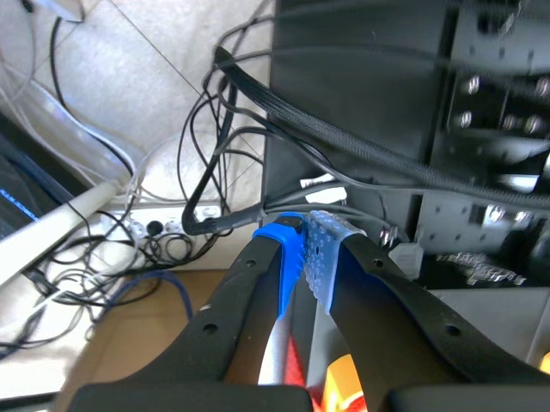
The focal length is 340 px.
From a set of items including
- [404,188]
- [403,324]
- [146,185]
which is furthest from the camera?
[146,185]

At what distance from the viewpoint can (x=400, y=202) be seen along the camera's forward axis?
1.118 feet

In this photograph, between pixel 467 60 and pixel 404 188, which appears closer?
pixel 404 188

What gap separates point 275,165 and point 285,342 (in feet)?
0.667

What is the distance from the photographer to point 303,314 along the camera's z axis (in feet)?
1.031

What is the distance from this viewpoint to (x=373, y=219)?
297mm

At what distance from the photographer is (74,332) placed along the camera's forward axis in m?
0.861

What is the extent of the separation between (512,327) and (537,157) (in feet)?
0.535

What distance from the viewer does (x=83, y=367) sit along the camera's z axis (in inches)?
25.12

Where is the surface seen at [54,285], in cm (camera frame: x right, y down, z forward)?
(-52.2, 17.0, 78.3)

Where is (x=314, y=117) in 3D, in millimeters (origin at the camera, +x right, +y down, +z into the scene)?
(31, -81, 283)

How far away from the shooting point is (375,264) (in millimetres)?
89

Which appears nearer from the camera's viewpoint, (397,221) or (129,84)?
(397,221)

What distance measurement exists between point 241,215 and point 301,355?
0.495ft

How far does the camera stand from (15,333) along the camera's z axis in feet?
2.605

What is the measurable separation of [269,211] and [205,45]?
55.2cm

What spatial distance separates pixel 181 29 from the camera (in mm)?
697

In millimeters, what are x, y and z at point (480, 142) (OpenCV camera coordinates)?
(202, -71, 333)

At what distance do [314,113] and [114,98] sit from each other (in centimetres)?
58.6

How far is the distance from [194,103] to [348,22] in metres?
0.522

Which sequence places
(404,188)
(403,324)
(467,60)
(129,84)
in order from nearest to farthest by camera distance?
(403,324) → (404,188) → (467,60) → (129,84)

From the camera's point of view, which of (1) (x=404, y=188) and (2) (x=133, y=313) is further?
(2) (x=133, y=313)

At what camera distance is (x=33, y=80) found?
2.271 ft
